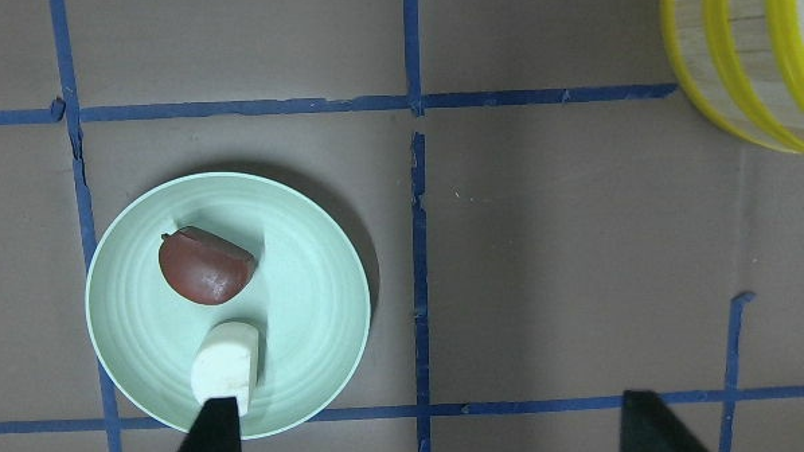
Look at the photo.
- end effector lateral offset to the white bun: left: 0.119 meters
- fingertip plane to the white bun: 0.263 meters
